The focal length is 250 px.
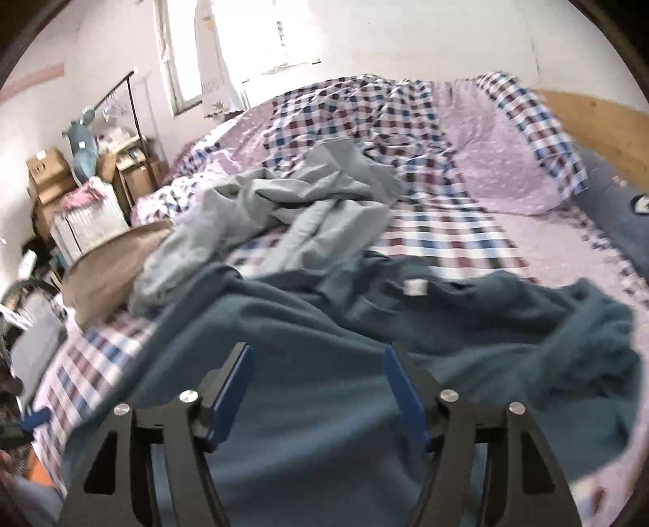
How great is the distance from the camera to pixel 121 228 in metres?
1.06

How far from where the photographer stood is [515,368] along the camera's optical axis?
131mm

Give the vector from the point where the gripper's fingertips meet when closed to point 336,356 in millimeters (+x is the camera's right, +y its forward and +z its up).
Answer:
(11, 58, -21)

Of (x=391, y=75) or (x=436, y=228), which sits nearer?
(x=436, y=228)

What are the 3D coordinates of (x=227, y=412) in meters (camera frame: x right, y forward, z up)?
(-0.031, 0.072, -0.044)

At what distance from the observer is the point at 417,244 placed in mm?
355

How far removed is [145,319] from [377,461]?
0.37 m

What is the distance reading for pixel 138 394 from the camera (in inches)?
6.49

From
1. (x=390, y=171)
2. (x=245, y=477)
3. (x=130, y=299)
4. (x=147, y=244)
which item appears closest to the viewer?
(x=245, y=477)

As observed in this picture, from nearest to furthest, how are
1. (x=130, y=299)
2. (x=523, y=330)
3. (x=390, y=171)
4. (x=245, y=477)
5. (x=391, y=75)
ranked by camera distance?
(x=245, y=477) → (x=523, y=330) → (x=130, y=299) → (x=390, y=171) → (x=391, y=75)

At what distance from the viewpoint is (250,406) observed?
0.17 meters

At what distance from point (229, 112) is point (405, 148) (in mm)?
912

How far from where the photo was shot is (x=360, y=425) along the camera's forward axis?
0.14 metres

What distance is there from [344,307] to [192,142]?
1296 mm

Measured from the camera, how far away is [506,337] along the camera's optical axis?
181mm

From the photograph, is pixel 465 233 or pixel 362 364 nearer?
pixel 362 364

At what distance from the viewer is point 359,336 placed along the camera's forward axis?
0.21 m

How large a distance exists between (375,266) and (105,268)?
428 mm

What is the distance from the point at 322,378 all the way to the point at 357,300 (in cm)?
8.9

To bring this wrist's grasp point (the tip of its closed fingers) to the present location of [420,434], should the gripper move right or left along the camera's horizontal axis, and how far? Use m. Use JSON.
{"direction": "right", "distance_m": 0.030}

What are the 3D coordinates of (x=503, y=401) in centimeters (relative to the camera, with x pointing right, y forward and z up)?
(12.0, 11.7, -7.9)

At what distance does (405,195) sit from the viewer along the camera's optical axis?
50.6cm

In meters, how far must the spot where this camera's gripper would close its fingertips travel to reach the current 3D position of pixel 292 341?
0.07

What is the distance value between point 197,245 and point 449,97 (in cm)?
84.7

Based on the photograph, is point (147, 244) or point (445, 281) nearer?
point (445, 281)

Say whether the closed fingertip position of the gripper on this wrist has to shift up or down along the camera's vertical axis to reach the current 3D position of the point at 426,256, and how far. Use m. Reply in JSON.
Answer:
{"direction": "up", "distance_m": 0.073}

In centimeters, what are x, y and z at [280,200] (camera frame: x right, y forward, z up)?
(-7.6, 46.4, 15.8)
